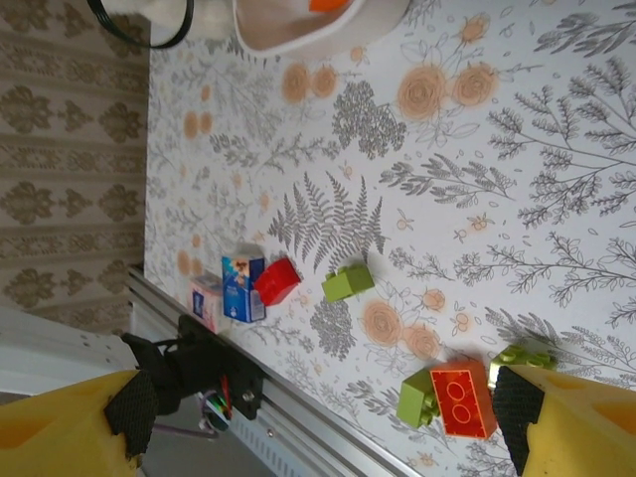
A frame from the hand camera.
For the blue-and-white packet, the stationary target, which direction must the red-orange brick at 462,399 be moved horizontally in the image?
A. left
B. right
-> A.
Which direction, right or left, would a robot push the red-orange brick at 462,399 to get it to the green brick at 348,282?
A. left
B. right
-> A.
The red-orange brick at 462,399: which way does the loose red brick at 278,281 have to move to get there, right or left?
A. left
B. right
-> B.
Which vertical direction in image space increases the gripper's clearance from the red-orange brick at 462,399?
A. down
B. up
-> B.
To get to the loose red brick at 278,281, which way along the depth axis does the red-orange brick at 462,399 move, closer to the camera or farther from it?
A. closer
B. farther
-> B.
